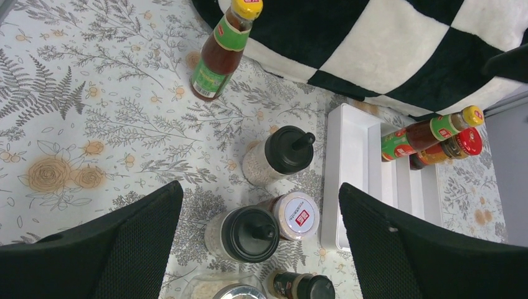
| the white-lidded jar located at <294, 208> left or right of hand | right |
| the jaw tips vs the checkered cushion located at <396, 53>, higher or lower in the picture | lower |
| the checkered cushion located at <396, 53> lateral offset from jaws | 8.5 in right |
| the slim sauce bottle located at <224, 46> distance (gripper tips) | 9.0 in |
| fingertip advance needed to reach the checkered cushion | 12.6 in |
